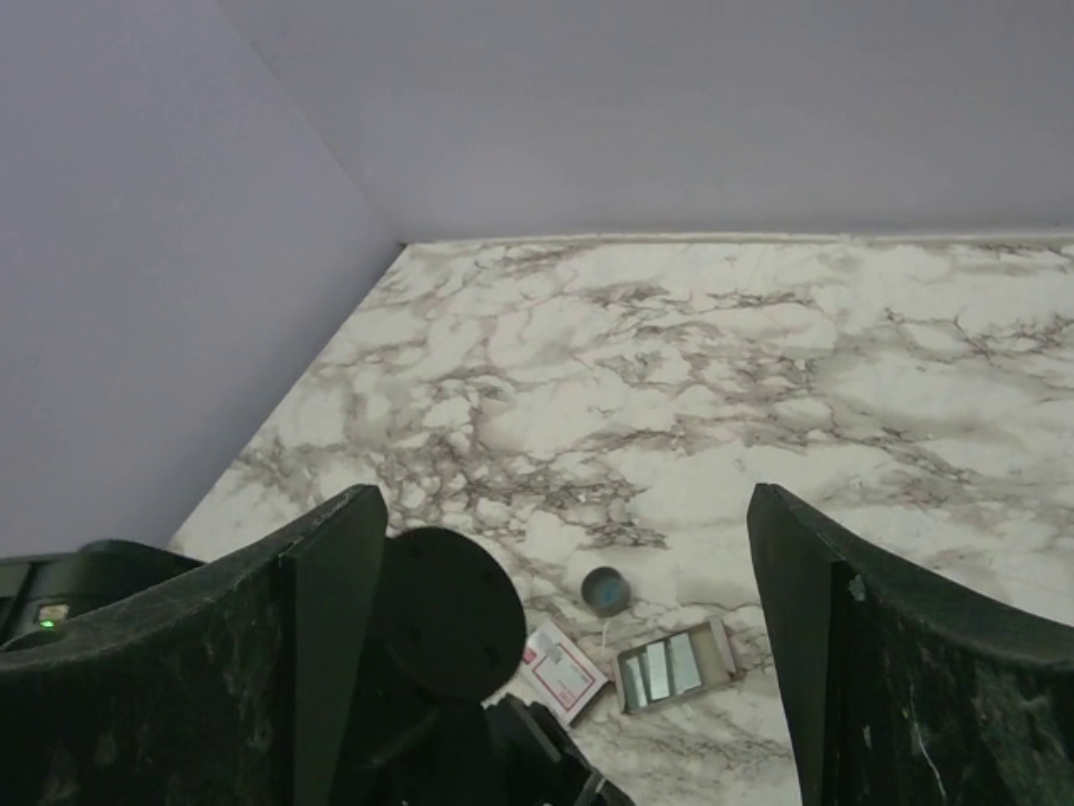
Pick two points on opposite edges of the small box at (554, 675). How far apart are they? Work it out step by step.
Actual size ≈ 3.9 cm
Edge pixels: (537, 692), (580, 650)
Size in pixels = sqrt((580 - 537)^2 + (692 - 650)^2) = 60 px
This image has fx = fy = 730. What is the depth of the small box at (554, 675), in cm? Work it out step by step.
Depth = focal length * actual size / size in pixels = 730 * 3.9 / 60 = 47.5 cm
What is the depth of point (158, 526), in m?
0.805
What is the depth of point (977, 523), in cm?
45.0
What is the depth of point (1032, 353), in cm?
51.0
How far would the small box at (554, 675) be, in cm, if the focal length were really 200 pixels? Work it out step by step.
Depth = focal length * actual size / size in pixels = 200 * 3.9 / 60 = 13.0 cm
